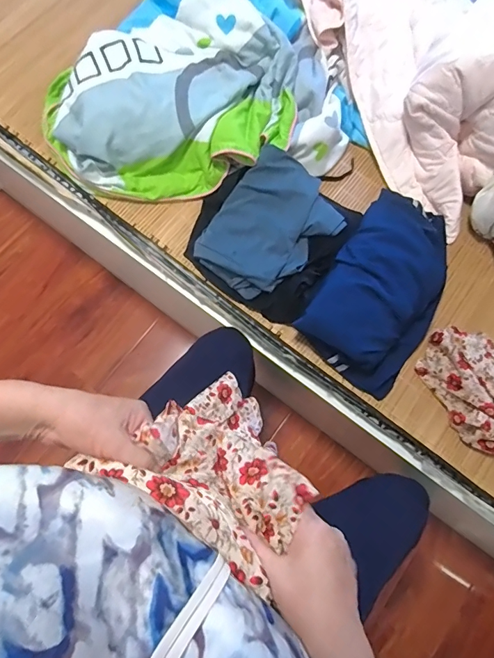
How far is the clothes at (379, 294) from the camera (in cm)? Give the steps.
Edges: (437, 216), (338, 372)
Physical span ≈ 31.8 cm
Span in the image = sqrt((437 - 338)^2 + (372 - 216)^2) = 185 px
Focal length ≈ 420 px
Distance = focal length * physical span / span in the image = 420 * 31.8 / 185 = 72.2 cm
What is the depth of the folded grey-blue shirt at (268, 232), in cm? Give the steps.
Edges: (316, 177), (228, 286)
Physical span ≈ 25.2 cm
Span in the image = sqrt((316 - 228)^2 + (286 - 177)^2) = 140 px
Distance = focal length * physical span / span in the image = 420 * 25.2 / 140 = 75.6 cm
